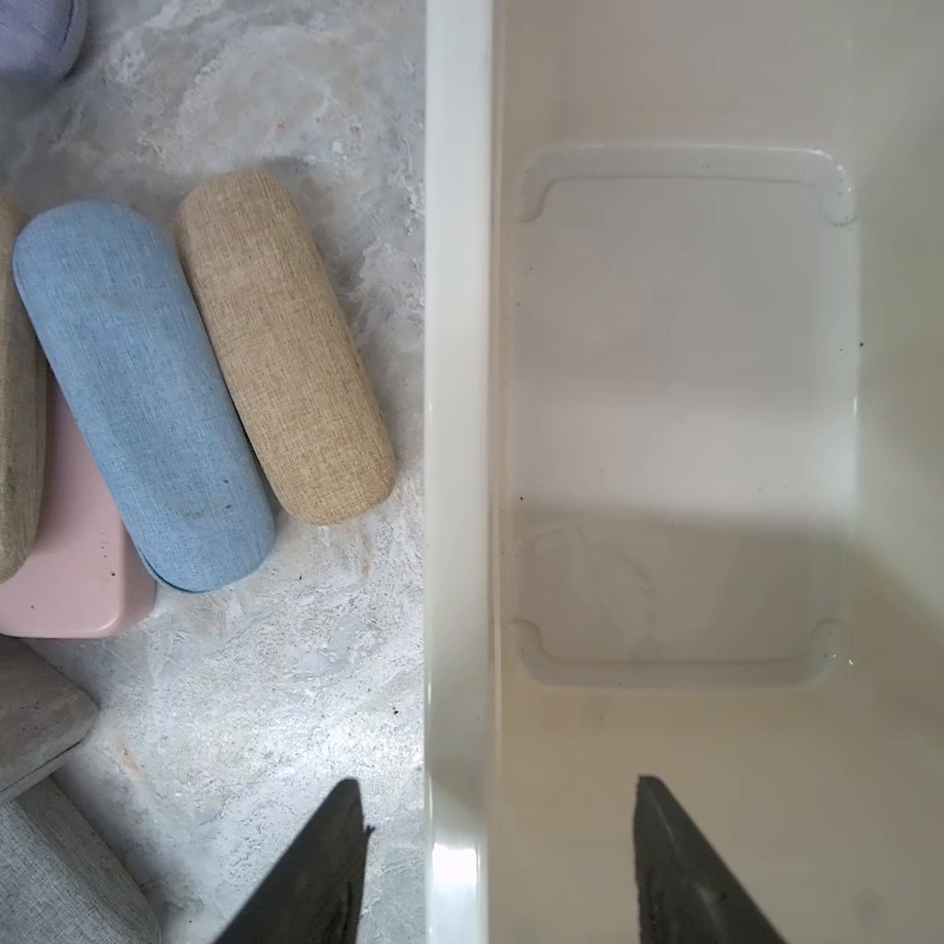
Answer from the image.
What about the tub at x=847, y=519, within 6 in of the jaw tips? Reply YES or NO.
NO.
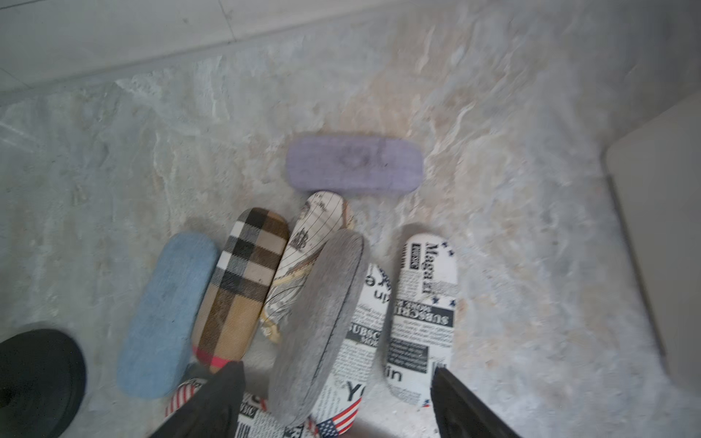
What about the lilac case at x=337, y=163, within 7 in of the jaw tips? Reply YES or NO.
NO.
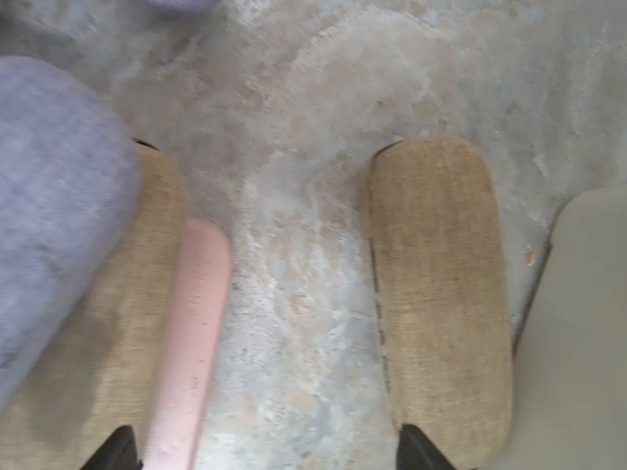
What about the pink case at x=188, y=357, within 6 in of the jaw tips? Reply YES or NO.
YES.
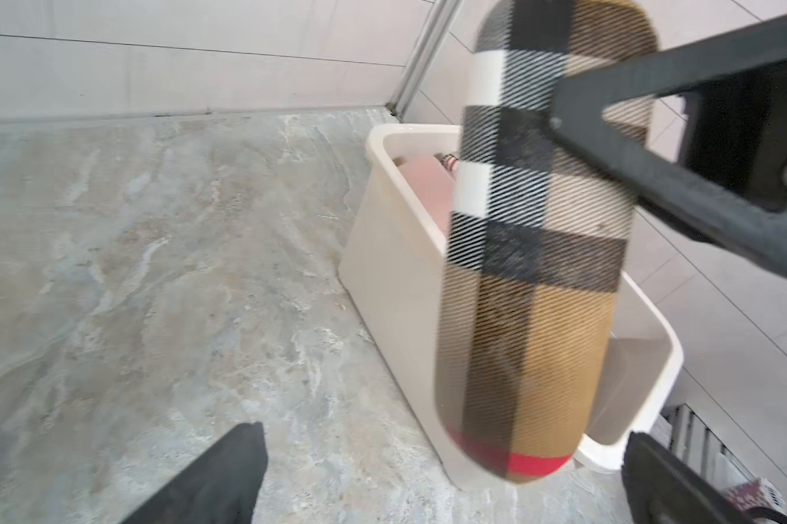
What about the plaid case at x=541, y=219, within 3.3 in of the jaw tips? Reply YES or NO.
YES.
